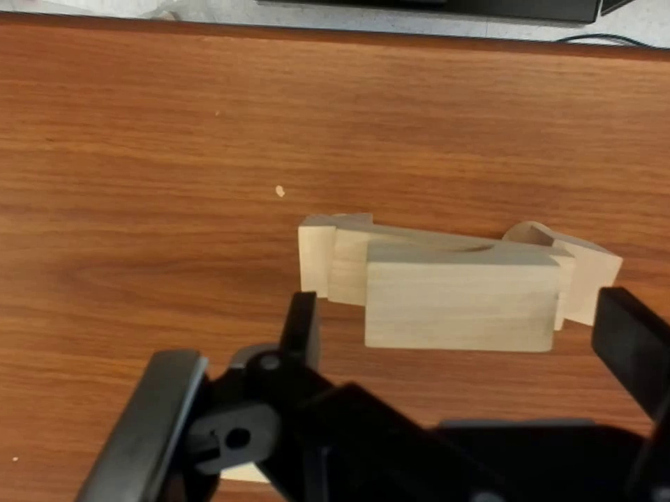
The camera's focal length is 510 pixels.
> The spot at <398, 146>: more than 50 cm from the lens or not?
Options: Yes | No
No
> Camera-to-arched block at pixel <458, 307> range?
Options: 47.4 cm | 19.2 cm | 30.2 cm
19.2 cm
> Depth to the spot at <316, 134>, please.
Options: 68.6 cm | 107.9 cm | 27.7 cm | 43.6 cm
27.7 cm
